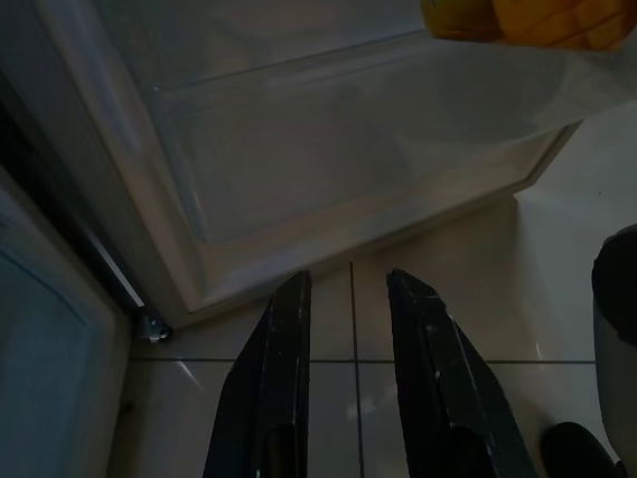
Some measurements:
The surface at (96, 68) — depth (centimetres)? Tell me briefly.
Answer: Close to 21.8 cm.
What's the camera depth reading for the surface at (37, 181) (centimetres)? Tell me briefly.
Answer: Approximately 28.2 cm.
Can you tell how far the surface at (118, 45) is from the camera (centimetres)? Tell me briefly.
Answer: The surface at (118, 45) sits about 21.8 cm away.
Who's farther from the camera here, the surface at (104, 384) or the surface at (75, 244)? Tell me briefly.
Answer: It's the surface at (104, 384).
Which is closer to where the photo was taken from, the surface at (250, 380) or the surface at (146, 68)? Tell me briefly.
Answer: The surface at (250, 380) is in front.
